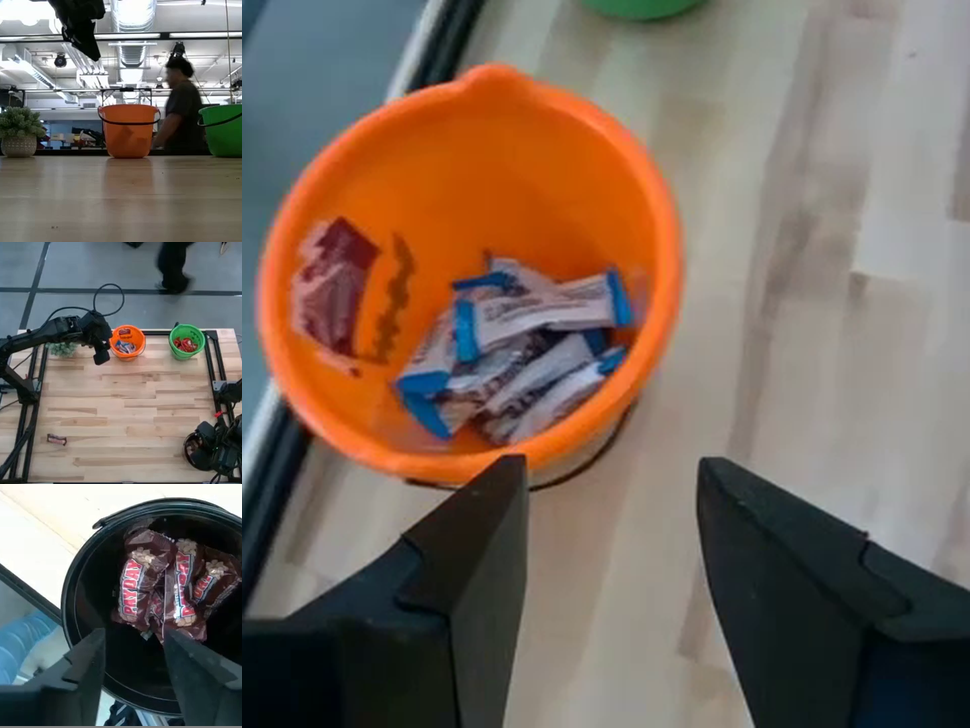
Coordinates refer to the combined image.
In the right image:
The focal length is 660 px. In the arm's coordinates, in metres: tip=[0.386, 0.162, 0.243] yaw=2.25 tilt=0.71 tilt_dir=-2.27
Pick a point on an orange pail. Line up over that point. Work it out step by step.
Orange pail: at (469, 283)
Going straight down, the gripper lands at: (653, 565)
Offset right in the image ≈ -0.094 m
Offset up in the image ≈ 0.151 m
Image right, in the arm's axes = (cos(yaw), sin(yaw)) = (cos(2.25), sin(2.25)) = (-0.628, 0.778)
Image up, in the arm's axes = (-sin(yaw), cos(yaw)) = (-0.778, -0.628)
Move = offset right × image right + offset up × image up = -0.094 × (-0.628, 0.778) + 0.151 × (-0.778, -0.628) = (-0.058, -0.168) m
New position = tip + move = (0.386, 0.162) + (-0.058, -0.168) = (0.328, -0.006) m
Distance to move = √((-0.058)² + (-0.168)²) = 0.178 m
Already lined up (within 0.02 m)? 0.178 ≥ 0.02, so no
